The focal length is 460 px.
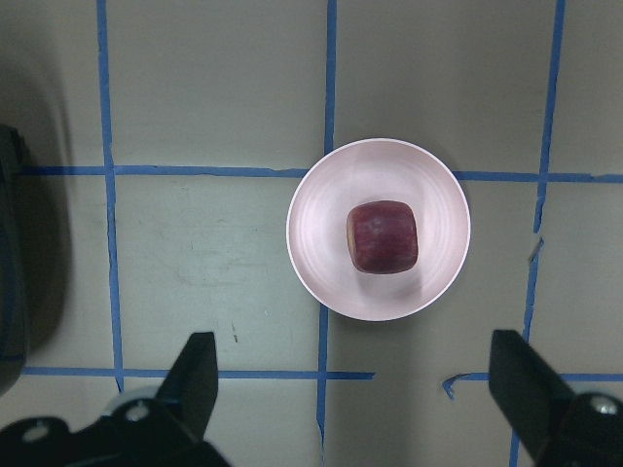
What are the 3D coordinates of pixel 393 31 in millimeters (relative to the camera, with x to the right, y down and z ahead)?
(78, -210, 476)

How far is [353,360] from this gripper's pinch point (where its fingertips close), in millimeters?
392

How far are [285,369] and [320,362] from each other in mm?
42

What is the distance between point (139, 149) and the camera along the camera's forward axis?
0.490m

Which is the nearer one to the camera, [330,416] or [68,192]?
[68,192]

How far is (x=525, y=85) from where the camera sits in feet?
1.599

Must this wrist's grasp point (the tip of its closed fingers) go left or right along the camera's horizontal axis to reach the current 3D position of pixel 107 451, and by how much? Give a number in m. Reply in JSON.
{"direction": "left", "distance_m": 0.054}

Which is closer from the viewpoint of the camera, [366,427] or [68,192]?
[68,192]

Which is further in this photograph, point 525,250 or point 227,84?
point 525,250

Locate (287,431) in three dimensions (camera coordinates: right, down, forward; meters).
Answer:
(-0.038, 0.240, 0.547)

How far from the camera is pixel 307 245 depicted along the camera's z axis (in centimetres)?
50.0

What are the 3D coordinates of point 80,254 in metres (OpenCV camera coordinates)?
(-0.266, 0.025, 0.507)

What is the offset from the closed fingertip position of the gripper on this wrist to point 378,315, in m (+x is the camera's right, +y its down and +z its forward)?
(0.053, 0.053, 0.340)

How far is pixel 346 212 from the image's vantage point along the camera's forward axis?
501 millimetres

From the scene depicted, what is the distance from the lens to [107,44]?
472 mm

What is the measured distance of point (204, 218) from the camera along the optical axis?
0.504m

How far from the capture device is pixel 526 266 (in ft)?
1.705

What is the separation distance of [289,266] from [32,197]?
290mm

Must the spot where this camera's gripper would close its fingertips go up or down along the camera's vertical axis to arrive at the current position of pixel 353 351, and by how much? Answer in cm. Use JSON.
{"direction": "down", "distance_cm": 10.1}

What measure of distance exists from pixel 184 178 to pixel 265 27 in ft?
0.592

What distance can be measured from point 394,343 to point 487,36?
35.2 centimetres

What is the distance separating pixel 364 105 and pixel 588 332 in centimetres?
37.2

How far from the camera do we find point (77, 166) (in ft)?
1.611

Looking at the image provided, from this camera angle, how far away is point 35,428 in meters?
0.092

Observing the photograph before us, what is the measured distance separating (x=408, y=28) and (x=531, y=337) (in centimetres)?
37.6
